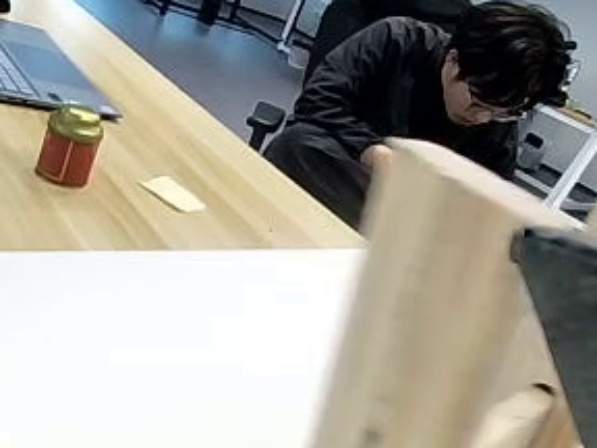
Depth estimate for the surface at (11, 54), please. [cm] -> 73.1 cm
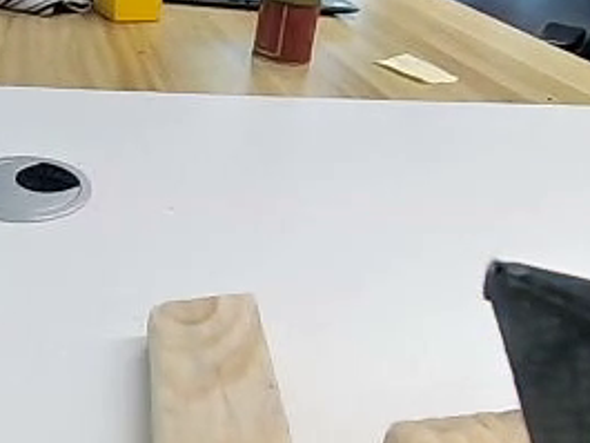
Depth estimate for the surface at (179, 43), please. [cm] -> 56.1 cm
